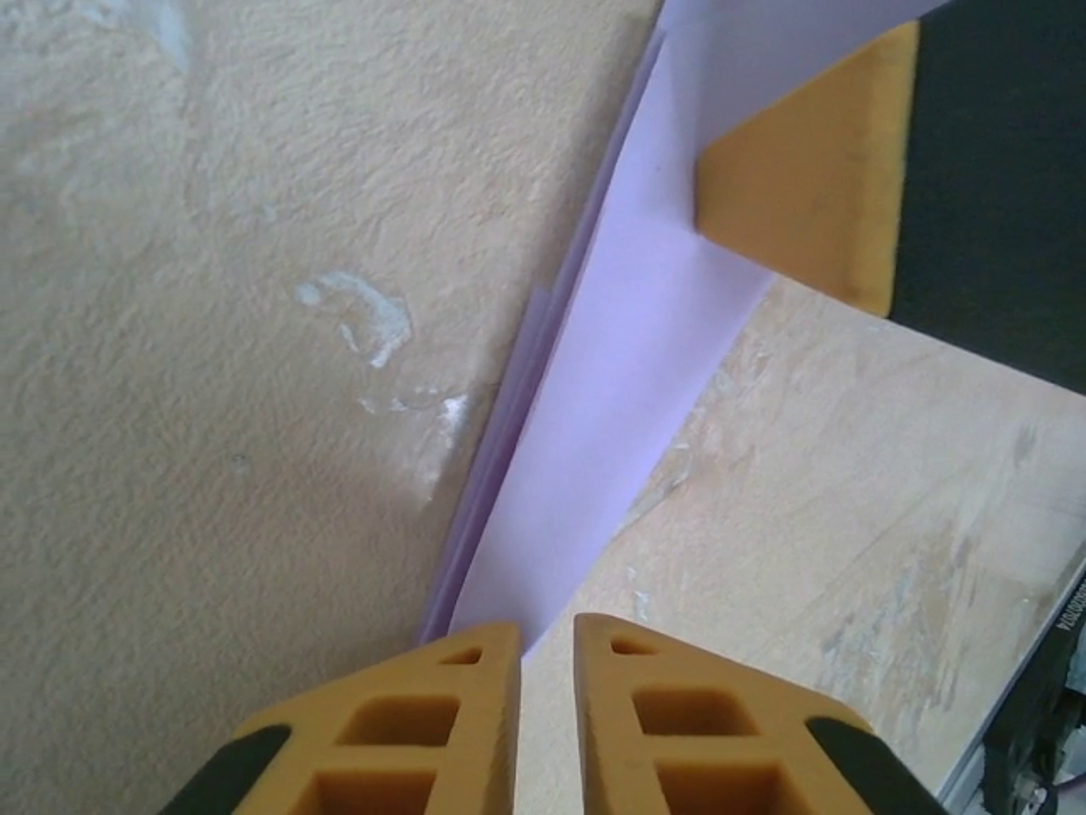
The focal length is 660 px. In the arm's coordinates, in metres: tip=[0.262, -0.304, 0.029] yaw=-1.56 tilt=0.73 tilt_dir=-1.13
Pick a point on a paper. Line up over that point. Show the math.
Paper: at (650, 304)
Going straight down, the gripper lands at: (497, 615)
Offset right in the picture: about 0.029 m
Offset up in the picture: about 0.048 m
Picture right, in the arm's axes = (cos(yaw), sin(yaw)) = (cos(-1.56), sin(-1.56)) = (0.011, -1.000)
Picture up, in the arm's axes = (-sin(yaw), cos(yaw)) = (1.000, 0.011)
Move = offset right * picture right + offset up * picture up = 0.029 * (0.011, -1.000) + 0.048 * (1.000, 0.011) = (0.048, -0.028) m
Goal = tip + move = (0.262, -0.304) + (0.048, -0.028) = (0.310, -0.332) m
Distance to move = sqrt(0.048^2 + (-0.028)^2) = 0.056 m
Lined up before the move (within 0.02 m)? 0.056 >= 0.02, so no
